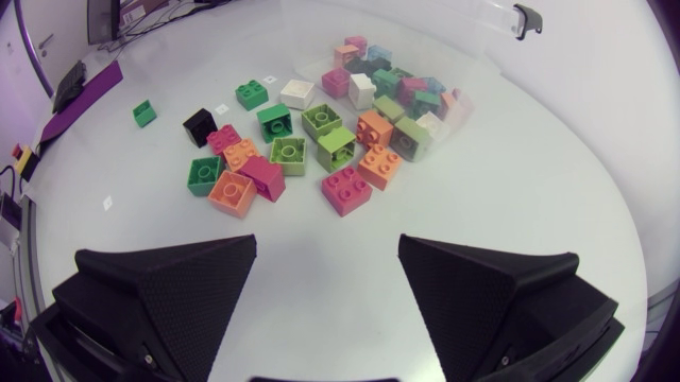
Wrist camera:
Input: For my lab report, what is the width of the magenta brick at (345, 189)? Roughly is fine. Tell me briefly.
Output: Around 3 cm across.
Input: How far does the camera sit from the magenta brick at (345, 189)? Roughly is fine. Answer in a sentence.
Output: It's about 20 cm away.
